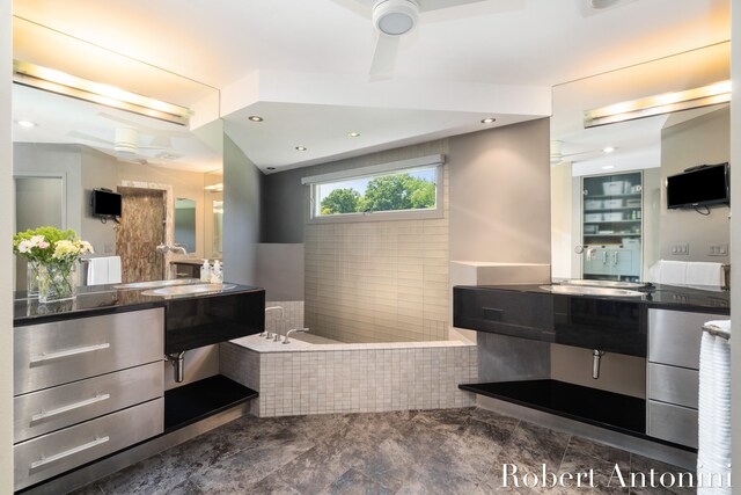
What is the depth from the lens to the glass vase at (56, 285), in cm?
186.6
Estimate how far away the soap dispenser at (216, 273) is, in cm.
280.3
